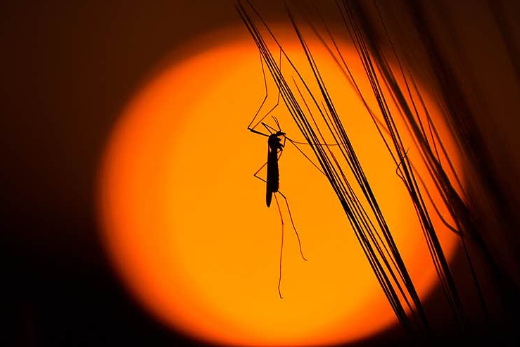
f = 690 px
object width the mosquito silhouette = 1.0 cm
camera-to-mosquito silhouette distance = 7.7 cm
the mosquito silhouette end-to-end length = 2.7 cm
